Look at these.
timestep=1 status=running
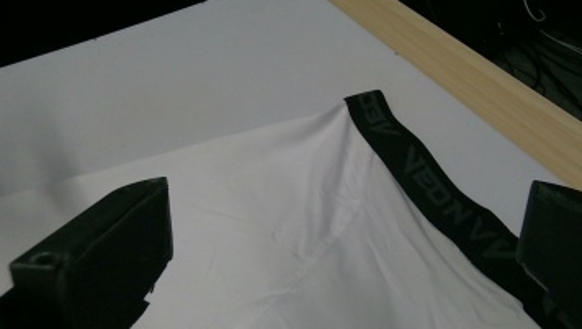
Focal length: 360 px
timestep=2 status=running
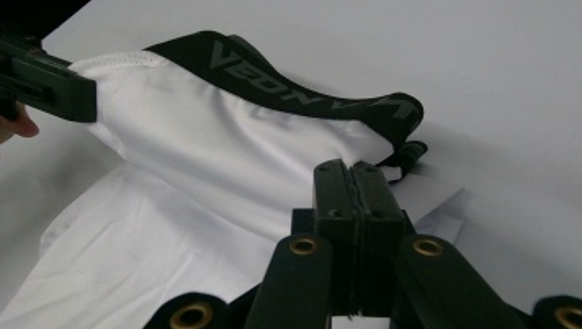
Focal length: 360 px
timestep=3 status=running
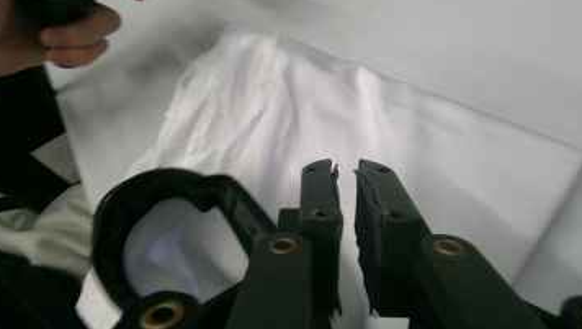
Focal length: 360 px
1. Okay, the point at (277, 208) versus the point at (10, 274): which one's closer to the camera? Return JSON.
{"estimate": "point at (277, 208)"}
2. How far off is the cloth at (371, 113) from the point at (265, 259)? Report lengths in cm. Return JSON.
{"estimate_cm": 14.0}
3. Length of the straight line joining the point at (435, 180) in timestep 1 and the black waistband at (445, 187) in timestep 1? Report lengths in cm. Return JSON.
{"estimate_cm": 0.8}
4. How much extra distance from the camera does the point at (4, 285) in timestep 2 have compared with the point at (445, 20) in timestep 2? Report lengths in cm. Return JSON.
{"estimate_cm": 3.6}
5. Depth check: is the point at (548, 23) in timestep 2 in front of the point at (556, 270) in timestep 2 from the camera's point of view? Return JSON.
{"estimate": false}
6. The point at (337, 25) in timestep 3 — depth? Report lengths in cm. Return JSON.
{"estimate_cm": 22.9}
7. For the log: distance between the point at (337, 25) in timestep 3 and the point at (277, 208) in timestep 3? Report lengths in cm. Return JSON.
{"estimate_cm": 12.7}
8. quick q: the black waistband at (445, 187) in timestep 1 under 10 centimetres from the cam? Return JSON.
{"estimate": false}
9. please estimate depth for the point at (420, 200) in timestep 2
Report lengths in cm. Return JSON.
{"estimate_cm": 14.8}
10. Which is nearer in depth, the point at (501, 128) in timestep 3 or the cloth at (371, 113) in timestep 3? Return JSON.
{"estimate": "point at (501, 128) in timestep 3"}
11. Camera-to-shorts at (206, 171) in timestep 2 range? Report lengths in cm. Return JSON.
{"estimate_cm": 15.0}
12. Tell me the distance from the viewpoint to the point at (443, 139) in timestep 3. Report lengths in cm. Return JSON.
{"estimate_cm": 16.4}
